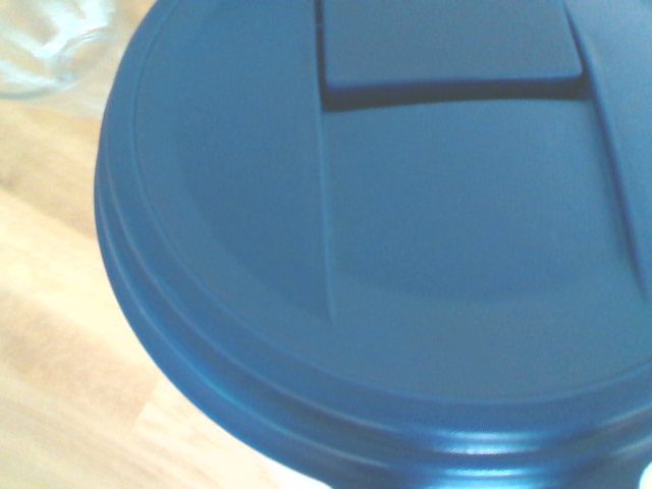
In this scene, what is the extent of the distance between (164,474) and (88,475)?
47mm

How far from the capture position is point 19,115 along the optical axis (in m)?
0.39

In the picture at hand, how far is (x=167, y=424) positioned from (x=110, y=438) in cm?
3.6

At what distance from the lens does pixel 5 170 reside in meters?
0.39

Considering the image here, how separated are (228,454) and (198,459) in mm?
19

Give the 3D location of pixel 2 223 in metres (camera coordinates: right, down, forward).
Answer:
(-0.202, -0.009, 0.387)

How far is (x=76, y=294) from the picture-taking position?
15.28 inches

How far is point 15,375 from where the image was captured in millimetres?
387

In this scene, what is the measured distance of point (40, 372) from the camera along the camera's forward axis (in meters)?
0.39

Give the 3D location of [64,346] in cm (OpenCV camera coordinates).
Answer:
(-16.3, 6.7, 38.8)

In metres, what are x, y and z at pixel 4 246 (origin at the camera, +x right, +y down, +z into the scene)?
(-0.200, 0.005, 0.386)

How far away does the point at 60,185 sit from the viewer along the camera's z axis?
1.283 feet

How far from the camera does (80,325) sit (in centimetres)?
38.8

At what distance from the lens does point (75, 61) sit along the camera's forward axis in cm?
39.2

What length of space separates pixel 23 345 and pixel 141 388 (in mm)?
76

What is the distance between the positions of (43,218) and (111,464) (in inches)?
6.30

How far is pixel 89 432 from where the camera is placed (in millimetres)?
391
